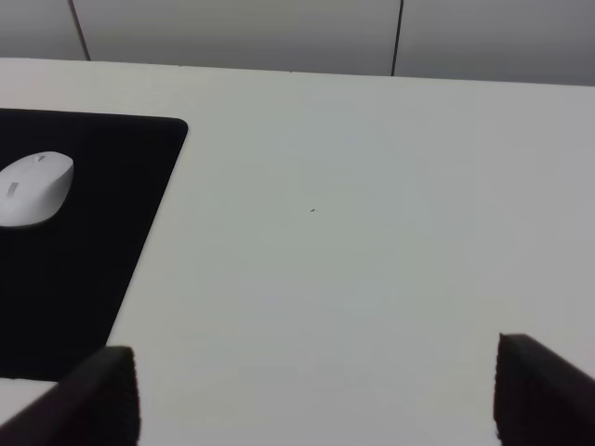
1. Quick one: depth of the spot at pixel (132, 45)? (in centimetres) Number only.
75.5
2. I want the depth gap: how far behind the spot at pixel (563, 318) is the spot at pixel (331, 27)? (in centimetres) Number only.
27.4
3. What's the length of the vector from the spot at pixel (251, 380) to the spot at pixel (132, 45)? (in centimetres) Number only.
52.9
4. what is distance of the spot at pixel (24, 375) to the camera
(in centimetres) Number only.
40.2
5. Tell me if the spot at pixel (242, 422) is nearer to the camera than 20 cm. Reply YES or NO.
NO.
